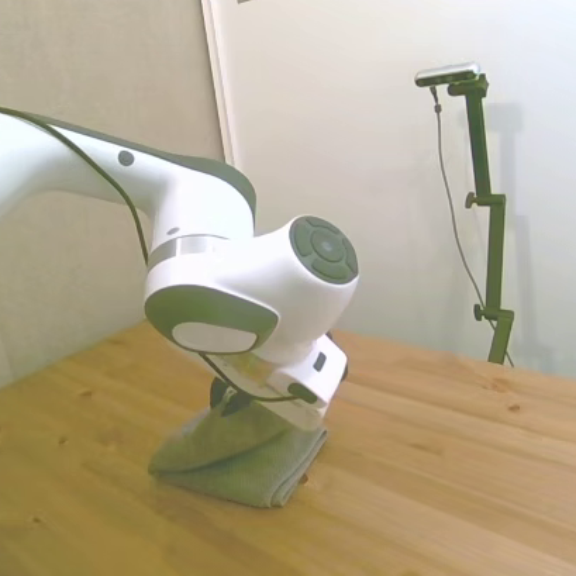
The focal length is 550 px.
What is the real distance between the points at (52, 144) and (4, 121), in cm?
3.7
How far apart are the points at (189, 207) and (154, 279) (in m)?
0.071
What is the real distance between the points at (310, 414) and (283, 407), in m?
0.033
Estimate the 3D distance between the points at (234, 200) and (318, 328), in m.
0.137
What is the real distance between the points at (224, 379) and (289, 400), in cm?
8.7
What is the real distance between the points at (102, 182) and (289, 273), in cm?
18.4
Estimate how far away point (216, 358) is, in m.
0.605
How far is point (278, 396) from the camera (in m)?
0.598
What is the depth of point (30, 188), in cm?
42.9
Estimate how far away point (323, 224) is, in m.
0.467
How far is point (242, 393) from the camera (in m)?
0.641
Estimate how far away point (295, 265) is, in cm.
43.3
